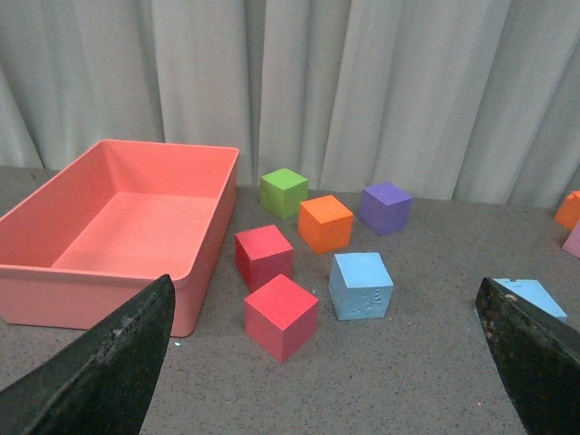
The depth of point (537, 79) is 59.1 cm.
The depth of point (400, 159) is 69.3 cm.
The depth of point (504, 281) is 44.2 cm.
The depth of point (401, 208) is 59.6 cm.
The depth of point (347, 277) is 43.0 cm.
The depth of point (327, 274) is 52.2 cm.
